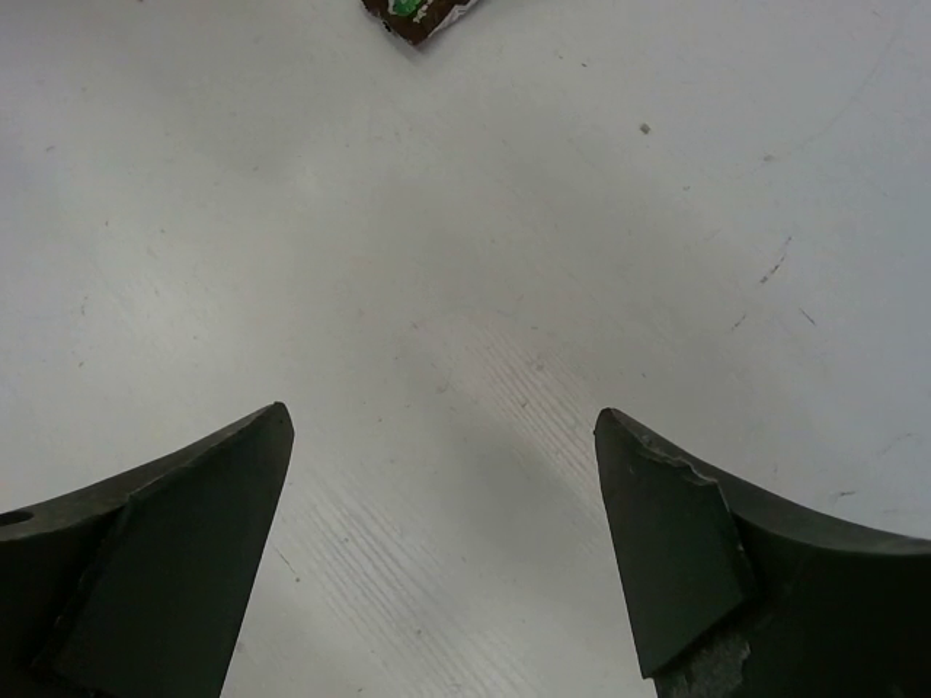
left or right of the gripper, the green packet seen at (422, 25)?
left
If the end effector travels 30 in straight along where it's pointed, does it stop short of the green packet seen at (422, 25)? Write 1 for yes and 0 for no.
0
